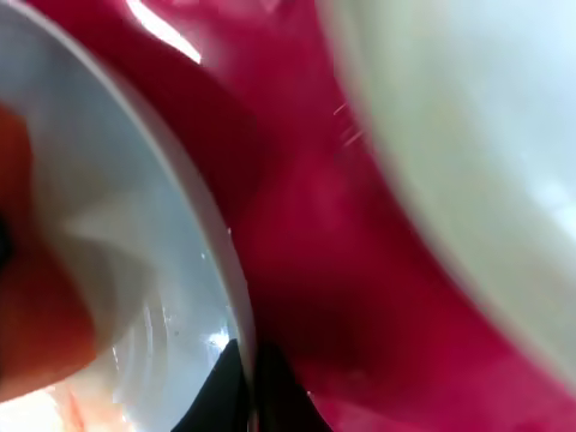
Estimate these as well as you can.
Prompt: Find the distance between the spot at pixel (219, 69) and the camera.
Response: ~0.085 m.

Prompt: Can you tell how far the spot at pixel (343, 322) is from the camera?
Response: ~0.089 m.

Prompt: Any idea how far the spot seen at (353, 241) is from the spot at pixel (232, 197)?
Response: ~0.030 m.

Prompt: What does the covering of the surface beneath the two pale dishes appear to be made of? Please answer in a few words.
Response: Plastic or vinyl sheeting

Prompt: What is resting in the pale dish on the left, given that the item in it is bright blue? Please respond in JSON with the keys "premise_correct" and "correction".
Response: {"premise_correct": false, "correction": "The item in the left dish is orange-red, not bright blue."}

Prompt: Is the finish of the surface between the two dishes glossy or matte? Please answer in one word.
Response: Glossy

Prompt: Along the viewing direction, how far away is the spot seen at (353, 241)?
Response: ~0.084 m.

